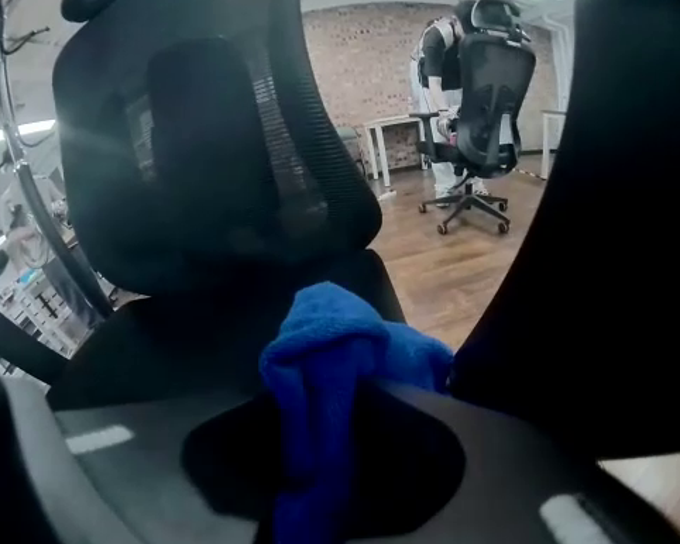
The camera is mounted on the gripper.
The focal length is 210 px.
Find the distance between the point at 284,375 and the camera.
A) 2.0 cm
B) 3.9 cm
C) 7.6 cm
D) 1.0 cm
C) 7.6 cm

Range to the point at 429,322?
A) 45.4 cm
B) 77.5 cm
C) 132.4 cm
B) 77.5 cm

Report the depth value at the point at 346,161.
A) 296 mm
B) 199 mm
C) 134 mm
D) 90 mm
B) 199 mm

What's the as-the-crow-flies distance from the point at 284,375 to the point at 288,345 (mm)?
12 mm.

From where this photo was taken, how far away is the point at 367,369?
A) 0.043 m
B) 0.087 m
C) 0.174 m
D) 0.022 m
B) 0.087 m

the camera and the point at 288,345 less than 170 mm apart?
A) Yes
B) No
A) Yes

